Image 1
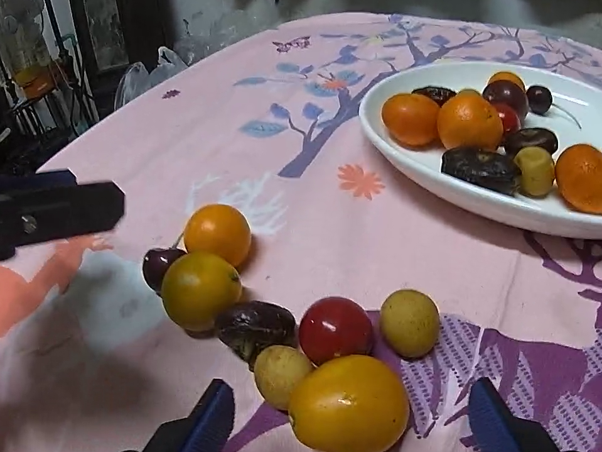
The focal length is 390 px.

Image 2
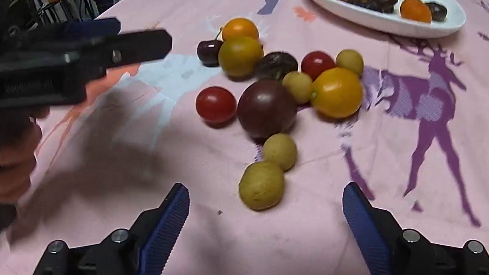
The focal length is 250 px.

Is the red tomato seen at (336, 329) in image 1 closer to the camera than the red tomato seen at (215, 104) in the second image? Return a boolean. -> true
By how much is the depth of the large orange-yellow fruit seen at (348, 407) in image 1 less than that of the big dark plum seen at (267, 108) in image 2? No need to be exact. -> 36 millimetres
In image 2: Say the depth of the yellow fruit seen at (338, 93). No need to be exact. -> 165 millimetres
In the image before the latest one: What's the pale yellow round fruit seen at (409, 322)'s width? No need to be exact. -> 24 millimetres
